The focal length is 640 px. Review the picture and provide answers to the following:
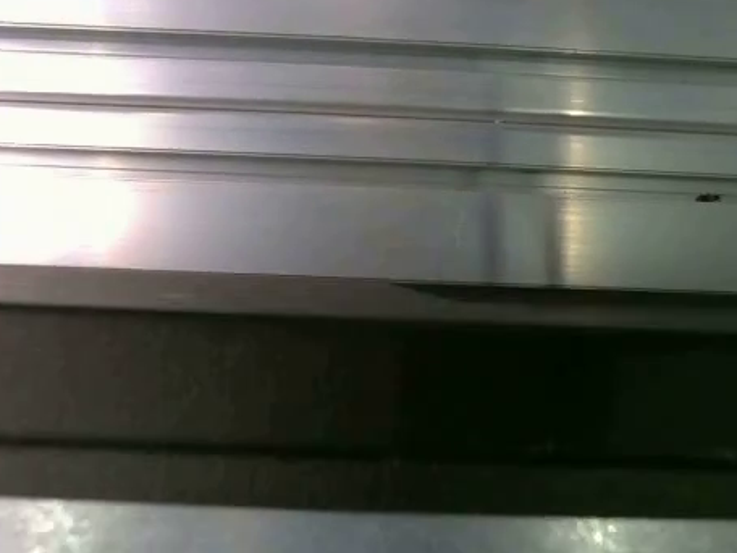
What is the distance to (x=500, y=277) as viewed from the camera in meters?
0.223

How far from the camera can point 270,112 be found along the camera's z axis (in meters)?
0.216

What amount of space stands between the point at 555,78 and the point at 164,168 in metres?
0.137

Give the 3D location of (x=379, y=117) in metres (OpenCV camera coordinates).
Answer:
(0.004, -0.054, 0.217)

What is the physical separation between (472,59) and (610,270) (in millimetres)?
87

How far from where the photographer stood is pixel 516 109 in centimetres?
21.7

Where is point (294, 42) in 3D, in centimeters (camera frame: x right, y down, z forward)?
(-2.5, -7.8, 21.2)

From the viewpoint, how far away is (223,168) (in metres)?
0.216

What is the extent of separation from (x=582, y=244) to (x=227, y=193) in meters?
0.124

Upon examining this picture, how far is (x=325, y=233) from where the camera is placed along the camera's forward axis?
219 millimetres

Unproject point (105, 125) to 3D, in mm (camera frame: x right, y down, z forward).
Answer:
(-89, -51, 213)

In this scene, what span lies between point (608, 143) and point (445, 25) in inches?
2.72

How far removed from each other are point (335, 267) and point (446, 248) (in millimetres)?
39

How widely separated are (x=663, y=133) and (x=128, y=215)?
18.6cm

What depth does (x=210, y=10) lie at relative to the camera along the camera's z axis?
0.209 meters

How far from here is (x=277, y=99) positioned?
0.214 m

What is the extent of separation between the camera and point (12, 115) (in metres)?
0.211

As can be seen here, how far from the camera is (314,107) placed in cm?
21.5
